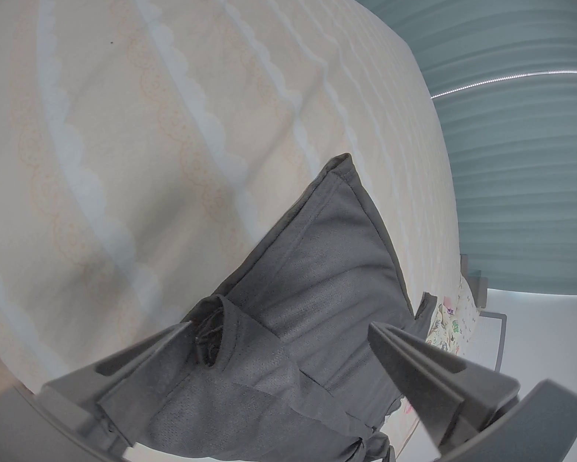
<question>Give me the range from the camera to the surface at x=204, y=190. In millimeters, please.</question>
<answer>Approximately 104 millimetres</answer>
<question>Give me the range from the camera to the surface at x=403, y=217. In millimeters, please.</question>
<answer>Approximately 293 millimetres</answer>
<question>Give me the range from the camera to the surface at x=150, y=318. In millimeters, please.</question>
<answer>Approximately 83 millimetres</answer>
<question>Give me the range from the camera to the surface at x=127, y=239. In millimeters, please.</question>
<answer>Approximately 78 millimetres</answer>
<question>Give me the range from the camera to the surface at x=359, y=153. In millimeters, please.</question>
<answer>Approximately 207 millimetres</answer>
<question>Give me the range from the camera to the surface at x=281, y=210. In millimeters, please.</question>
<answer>Approximately 139 millimetres</answer>
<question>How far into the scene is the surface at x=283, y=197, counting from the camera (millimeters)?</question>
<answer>Approximately 140 millimetres</answer>
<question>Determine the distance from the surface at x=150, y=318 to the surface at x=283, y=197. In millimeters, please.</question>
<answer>Approximately 116 millimetres</answer>
